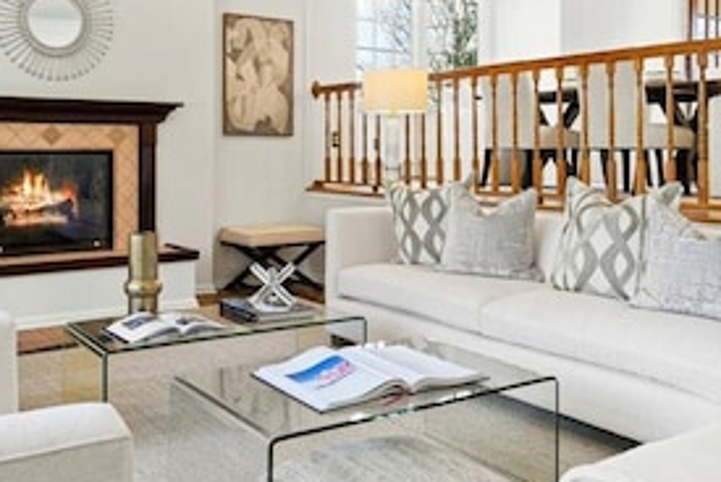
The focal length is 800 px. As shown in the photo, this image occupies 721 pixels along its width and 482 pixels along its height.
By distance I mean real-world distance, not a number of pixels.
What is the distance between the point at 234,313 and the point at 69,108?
2388 millimetres

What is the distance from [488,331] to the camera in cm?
338

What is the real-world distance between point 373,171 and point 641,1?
2803 mm

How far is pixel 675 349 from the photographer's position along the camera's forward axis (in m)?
2.78

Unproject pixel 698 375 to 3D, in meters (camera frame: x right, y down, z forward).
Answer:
(1.03, 0.40, 2.71)

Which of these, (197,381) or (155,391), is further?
(155,391)

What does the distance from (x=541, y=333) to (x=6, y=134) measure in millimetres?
3280

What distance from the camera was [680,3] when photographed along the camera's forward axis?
6609mm

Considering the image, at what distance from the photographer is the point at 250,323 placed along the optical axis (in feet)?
9.66

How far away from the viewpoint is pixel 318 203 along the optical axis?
20.4 ft

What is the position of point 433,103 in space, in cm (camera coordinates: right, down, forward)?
(53, -105, 600)

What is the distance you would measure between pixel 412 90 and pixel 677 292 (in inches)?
88.3

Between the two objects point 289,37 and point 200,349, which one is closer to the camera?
point 200,349

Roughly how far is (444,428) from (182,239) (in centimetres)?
295

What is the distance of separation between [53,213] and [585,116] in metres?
3.22

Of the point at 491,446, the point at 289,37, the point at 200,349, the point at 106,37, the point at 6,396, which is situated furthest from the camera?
the point at 289,37

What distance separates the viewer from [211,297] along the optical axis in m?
5.50

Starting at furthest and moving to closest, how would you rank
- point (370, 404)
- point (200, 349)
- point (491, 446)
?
point (200, 349) > point (491, 446) > point (370, 404)

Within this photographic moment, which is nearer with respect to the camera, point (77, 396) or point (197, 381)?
point (197, 381)

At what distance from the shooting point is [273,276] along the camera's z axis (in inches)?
127

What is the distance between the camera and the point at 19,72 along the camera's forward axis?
4591 millimetres

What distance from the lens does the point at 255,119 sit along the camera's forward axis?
5.91 metres

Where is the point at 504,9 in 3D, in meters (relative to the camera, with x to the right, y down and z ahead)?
(1.32, -2.18, 7.42)
